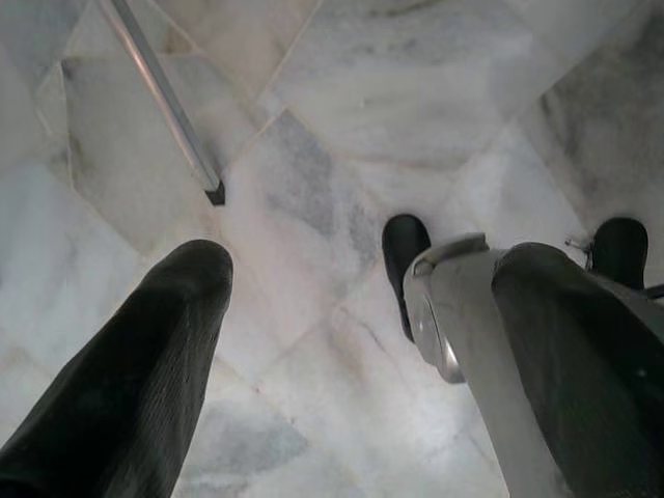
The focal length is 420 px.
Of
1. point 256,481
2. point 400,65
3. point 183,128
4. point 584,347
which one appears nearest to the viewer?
point 584,347

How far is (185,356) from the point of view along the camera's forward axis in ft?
0.23

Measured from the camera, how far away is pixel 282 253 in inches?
24.58

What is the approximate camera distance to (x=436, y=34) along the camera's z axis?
22.44 inches

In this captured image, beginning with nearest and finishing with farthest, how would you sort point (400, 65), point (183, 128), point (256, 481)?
point (183, 128) → point (400, 65) → point (256, 481)

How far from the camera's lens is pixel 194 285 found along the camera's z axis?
0.257 ft

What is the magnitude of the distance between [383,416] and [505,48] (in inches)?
21.86

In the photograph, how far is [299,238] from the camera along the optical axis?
24.38 inches

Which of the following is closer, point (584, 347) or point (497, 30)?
point (584, 347)

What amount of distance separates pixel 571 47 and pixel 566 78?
0.04m

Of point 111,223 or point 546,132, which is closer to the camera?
point 546,132

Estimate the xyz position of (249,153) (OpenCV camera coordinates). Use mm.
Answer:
(-123, -145, 614)

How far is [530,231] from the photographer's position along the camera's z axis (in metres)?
0.58

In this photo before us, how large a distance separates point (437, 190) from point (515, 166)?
111 millimetres

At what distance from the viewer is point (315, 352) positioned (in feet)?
2.08

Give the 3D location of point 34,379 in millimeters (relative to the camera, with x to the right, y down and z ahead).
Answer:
(-505, 215, 699)

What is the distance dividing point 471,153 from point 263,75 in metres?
0.32

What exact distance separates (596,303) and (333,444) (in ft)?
2.11

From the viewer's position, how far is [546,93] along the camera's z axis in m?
0.56

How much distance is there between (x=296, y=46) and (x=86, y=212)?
1.353 ft

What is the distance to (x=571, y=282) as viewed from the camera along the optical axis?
80mm

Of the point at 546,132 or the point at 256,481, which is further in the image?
the point at 256,481

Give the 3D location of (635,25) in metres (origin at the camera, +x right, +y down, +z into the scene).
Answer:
(0.397, -0.298, 0.543)
